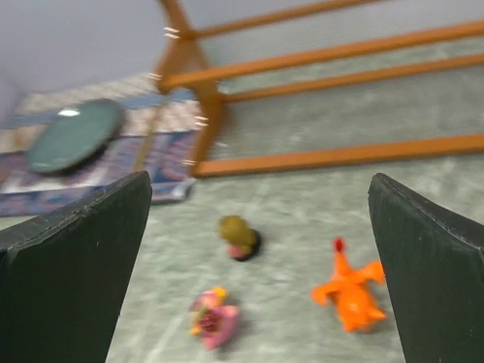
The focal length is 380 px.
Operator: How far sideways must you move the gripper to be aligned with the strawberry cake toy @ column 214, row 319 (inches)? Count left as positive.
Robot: 2.0
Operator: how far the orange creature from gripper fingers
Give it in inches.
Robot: 10.5
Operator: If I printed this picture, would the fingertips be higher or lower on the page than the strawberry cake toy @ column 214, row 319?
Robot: higher
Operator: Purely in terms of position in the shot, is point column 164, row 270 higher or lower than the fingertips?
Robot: lower
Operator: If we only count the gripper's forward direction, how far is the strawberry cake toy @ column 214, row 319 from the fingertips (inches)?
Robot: 0.8
